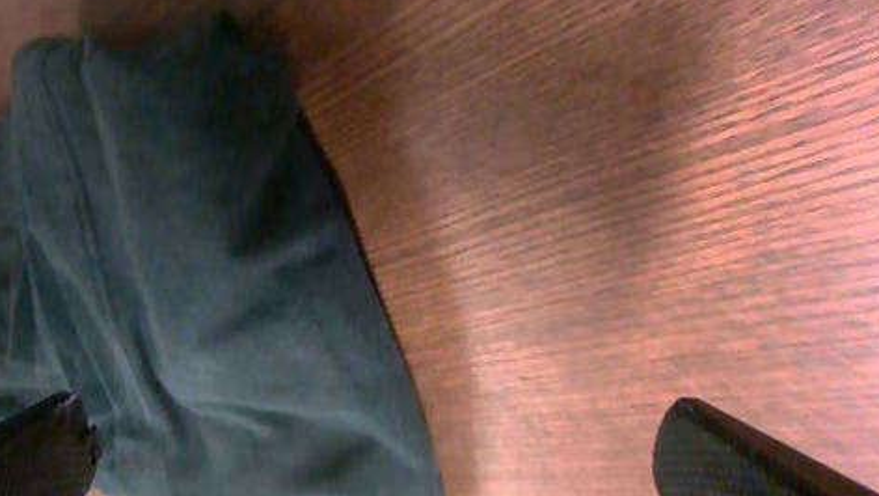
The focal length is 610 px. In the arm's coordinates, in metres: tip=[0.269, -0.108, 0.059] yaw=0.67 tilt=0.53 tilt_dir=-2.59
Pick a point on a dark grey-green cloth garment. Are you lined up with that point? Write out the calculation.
Dark grey-green cloth garment: at (133, 198)
Going straight down, the gripper lands at: (515, 258)
Gap right in the picture: about -0.089 m
Gap up in the picture: about 0.012 m
Picture right, in the arm's axes = (cos(yaw), sin(yaw)) = (cos(0.67), sin(0.67)) = (0.784, 0.621)
Picture up, in the arm's axes = (-sin(yaw), cos(yaw)) = (-0.621, 0.784)
Move = gap right * picture right + gap up * picture up = -0.089 * (0.784, 0.621) + 0.012 * (-0.621, 0.784) = (-0.077, -0.046) m
Goal = tip + move = (0.269, -0.108) + (-0.077, -0.046) = (0.192, -0.154) m
Length of the move = sqrt((-0.077)^2 + (-0.046)^2) = 0.090 m
Lined up (within 0.02 m)? 0.090 >= 0.02, so no
